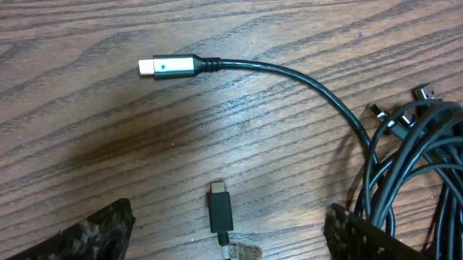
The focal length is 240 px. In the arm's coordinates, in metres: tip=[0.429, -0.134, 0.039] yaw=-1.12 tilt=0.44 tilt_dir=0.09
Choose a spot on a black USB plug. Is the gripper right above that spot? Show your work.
Black USB plug: pixel (221, 219)
Where the gripper would land: (218, 185)
Error right in the image ~ 0.001 m
Error up in the image ~ -0.017 m
Image right, in the arm's axes = (cos(yaw), sin(yaw)) = (cos(-1.12), sin(-1.12)) = (0.436, -0.900)
Image up, in the arm's axes = (-sin(yaw), cos(yaw)) = (0.900, 0.436)
Move = error right * image right + error up * image up = 0.001 * (0.436, -0.900) + (-0.017) * (0.900, 0.436) = (-0.015, -0.008) m
Target = tip + move = (0.429, -0.134) + (-0.015, -0.008) = (0.414, -0.142) m
Length of the move = sqrt((-0.015)**2 + (-0.008)**2) = 0.017 m
Lined up (within 0.02 m)? 0.017 < 0.02, so yes
